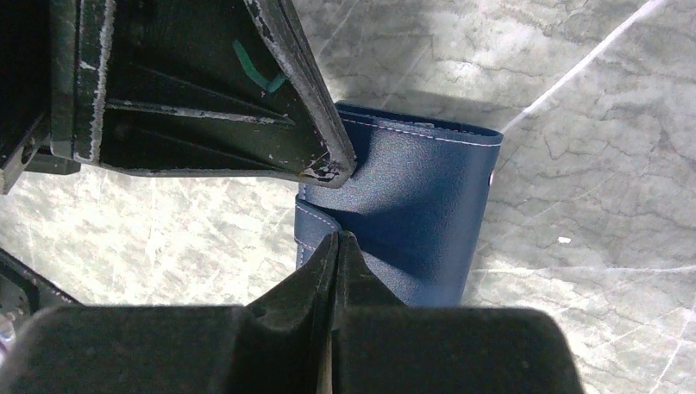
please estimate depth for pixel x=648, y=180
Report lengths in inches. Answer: About 5.0 inches from the camera.
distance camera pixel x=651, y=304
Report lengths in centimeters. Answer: Somewhere near 14.1 centimeters.
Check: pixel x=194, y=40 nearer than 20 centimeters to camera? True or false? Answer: True
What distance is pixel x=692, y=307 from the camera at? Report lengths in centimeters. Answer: Roughly 13.6 centimeters.
